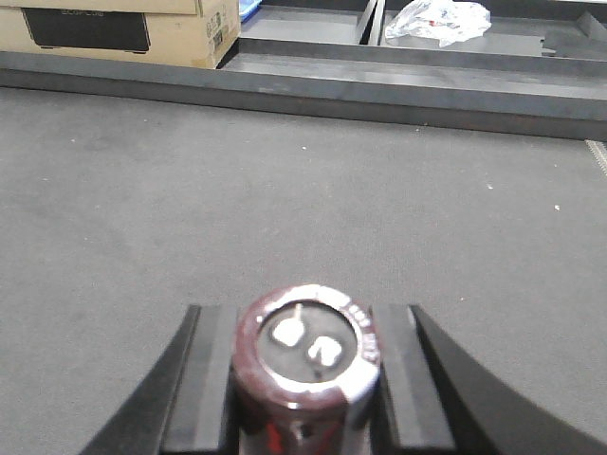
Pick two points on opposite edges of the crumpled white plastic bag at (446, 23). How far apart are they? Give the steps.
True size ≈ 30.1 cm
Endpoints: (390, 23), (490, 23)
Apparent size = 490 − 390 = 100 px
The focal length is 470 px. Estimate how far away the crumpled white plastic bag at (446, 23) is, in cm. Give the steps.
Depth = focal length × true size / apparent size = 470 × 30.1 / 100 = 141.5 cm
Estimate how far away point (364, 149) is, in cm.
80.3
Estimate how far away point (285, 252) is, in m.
0.613
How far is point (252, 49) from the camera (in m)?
1.133
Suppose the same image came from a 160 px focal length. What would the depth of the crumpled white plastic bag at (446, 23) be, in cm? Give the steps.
Depth = focal length × true size / apparent size = 160 × 30.1 / 100 = 48.2 cm
